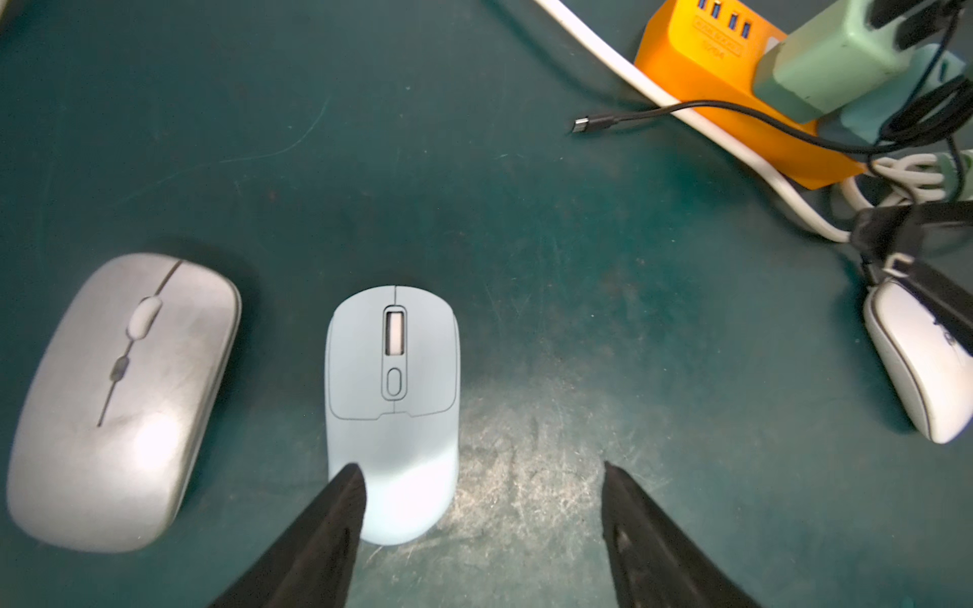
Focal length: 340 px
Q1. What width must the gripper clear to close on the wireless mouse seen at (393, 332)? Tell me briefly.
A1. Approximately 54 mm.

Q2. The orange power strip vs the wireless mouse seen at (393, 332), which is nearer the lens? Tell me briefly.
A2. The wireless mouse is nearer.

